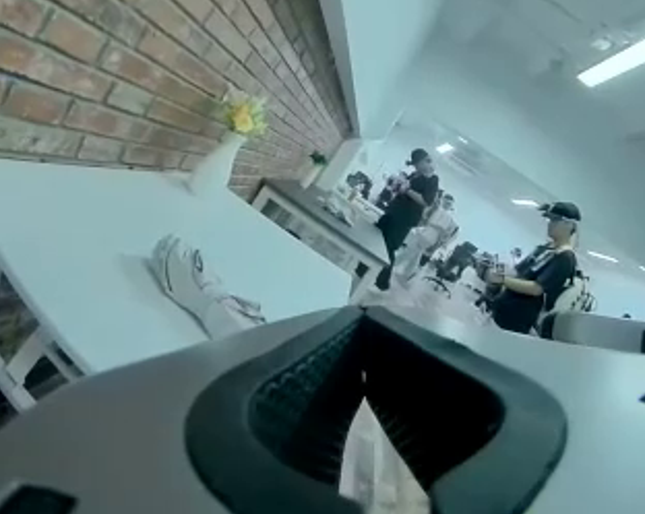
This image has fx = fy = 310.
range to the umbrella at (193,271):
0.4 meters
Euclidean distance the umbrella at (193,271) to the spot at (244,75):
0.7 meters
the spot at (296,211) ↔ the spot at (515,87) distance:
3.0 meters
